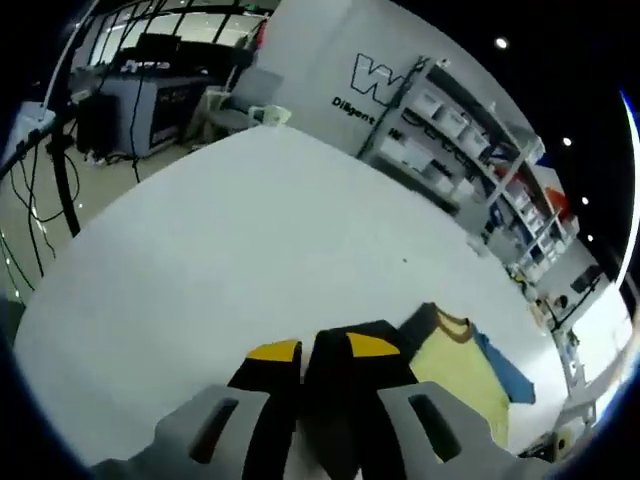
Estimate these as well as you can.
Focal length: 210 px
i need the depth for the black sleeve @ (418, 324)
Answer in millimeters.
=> Approximately 280 millimeters.
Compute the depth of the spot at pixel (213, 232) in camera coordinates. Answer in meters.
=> Close to 0.243 meters.
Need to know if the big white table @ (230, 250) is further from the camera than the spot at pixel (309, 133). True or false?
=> False.
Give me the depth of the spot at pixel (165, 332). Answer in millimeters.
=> The depth is 135 millimeters.
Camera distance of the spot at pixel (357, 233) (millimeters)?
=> Roughly 400 millimeters.
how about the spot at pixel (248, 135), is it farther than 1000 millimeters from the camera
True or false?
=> False.
